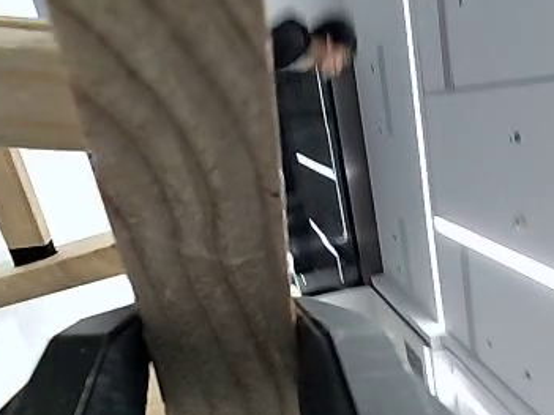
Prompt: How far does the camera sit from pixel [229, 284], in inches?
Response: Pixel [229, 284] sits about 3.2 inches away.

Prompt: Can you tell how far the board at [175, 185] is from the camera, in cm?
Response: Maybe 7.5 centimetres.

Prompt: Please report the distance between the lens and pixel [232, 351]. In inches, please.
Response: Maybe 3.3 inches.

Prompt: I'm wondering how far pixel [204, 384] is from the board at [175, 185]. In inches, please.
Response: I get 1.5 inches.

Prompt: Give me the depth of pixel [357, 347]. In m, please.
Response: Its depth is about 0.070 metres.

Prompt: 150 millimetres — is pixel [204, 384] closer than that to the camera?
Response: Yes

